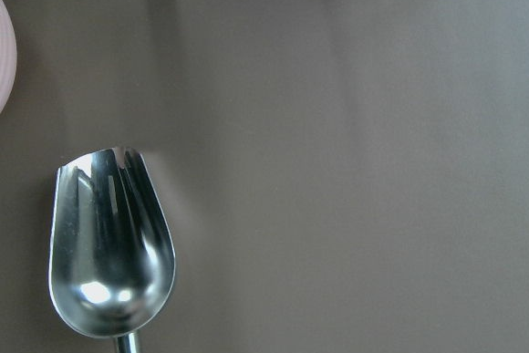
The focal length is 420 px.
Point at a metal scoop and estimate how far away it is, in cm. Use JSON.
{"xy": [110, 254], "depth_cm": 33.1}
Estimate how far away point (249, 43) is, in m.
0.361
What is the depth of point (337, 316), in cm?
35.4
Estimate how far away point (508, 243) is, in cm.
35.7
